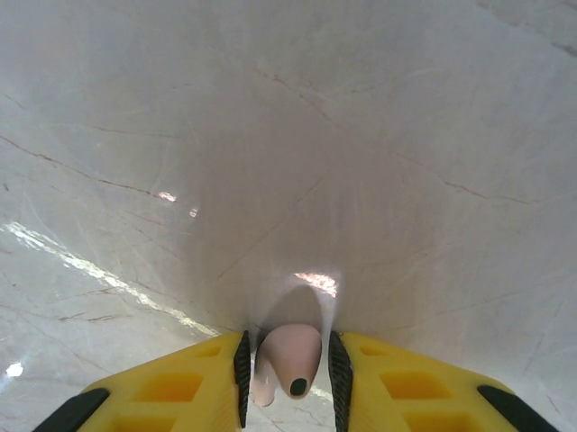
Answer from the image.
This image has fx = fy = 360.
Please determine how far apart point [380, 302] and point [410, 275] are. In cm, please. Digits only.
1.0
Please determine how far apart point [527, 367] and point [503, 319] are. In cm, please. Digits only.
1.8
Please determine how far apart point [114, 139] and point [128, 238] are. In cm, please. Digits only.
2.3
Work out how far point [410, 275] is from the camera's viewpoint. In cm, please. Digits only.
7.9
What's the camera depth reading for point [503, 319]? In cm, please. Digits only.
8.2
